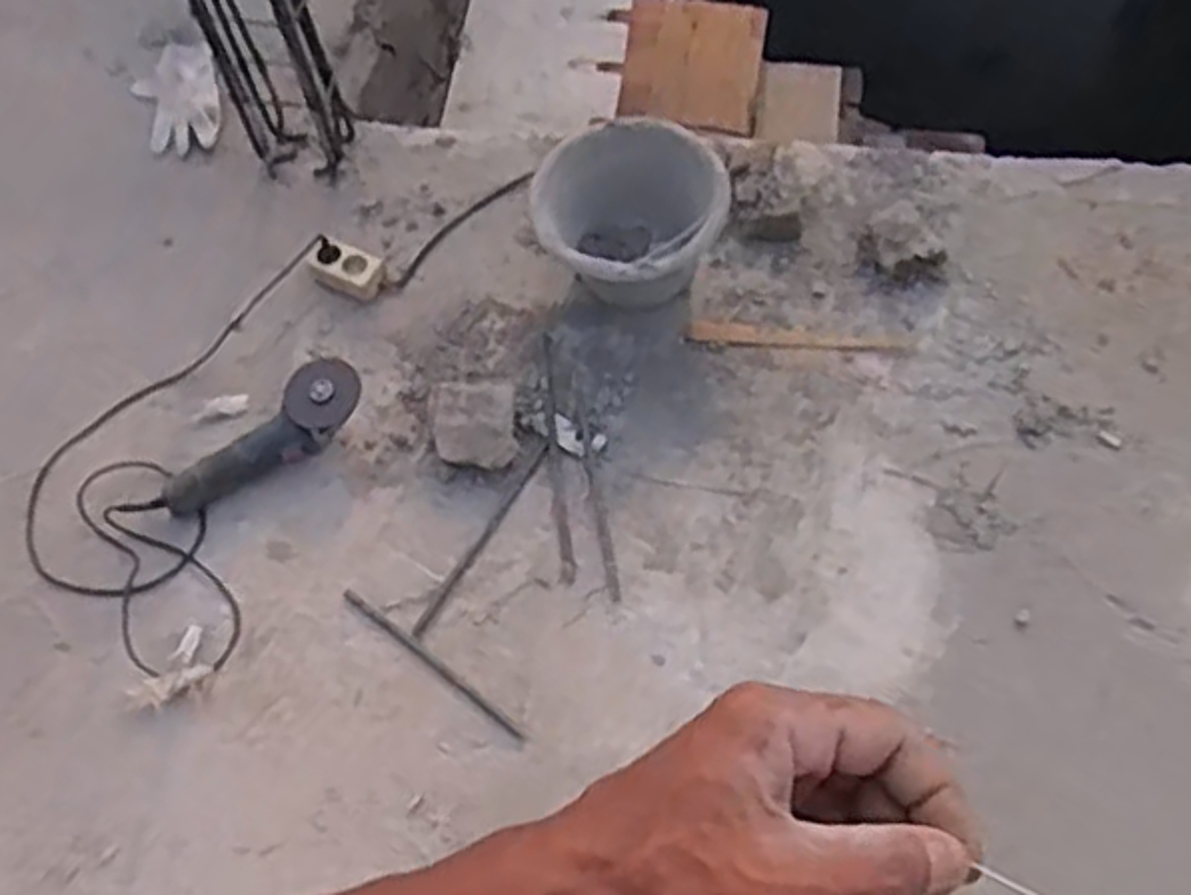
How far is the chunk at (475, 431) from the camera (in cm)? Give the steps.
Opposite edges: (430, 426), (515, 427)
Physical size ≈ 11.0 cm
Size in the image = √((515 − 430)² + (427 − 426)²) = 85 px
Focal length ≈ 1190 px
Depth = focal length × physical size ÷ size in the image = 1190 × 11.0 ÷ 85 = 154.0 cm
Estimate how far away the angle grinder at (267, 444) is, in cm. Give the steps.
Opposite edges: (174, 516), (351, 365)
Physical size ≈ 30.2 cm
Size in the image = √((351 − 174)² + (516 − 365)²) = 233 px
Depth = focal length × physical size ÷ size in the image = 1190 × 30.2 ÷ 233 = 154.2 cm
